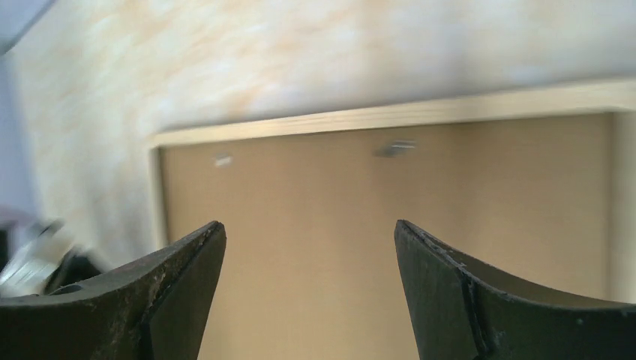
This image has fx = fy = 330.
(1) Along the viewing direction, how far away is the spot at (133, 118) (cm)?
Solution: Roughly 42.9 cm.
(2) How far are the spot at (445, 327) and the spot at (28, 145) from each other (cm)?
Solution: Roughly 84.6 cm.
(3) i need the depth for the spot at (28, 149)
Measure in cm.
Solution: Roughly 65.4 cm.
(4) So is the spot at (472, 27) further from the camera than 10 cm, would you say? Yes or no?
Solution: Yes.
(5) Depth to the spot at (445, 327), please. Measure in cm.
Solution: Roughly 9.3 cm.
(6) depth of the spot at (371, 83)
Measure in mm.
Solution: Roughly 249 mm.
